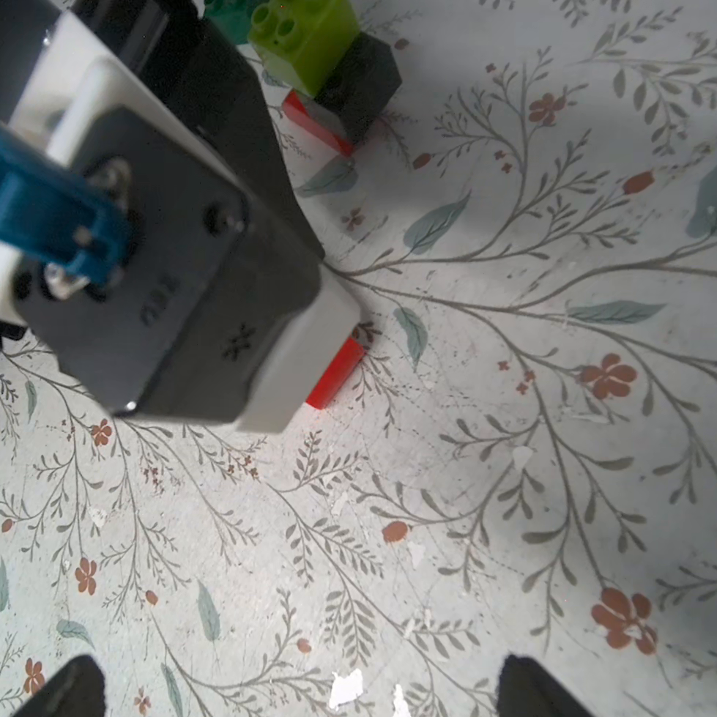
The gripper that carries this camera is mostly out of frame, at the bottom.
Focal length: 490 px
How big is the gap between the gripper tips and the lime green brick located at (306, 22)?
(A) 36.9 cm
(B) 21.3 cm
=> B
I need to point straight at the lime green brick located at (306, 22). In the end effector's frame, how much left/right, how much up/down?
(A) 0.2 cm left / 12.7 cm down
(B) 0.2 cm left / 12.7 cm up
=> B
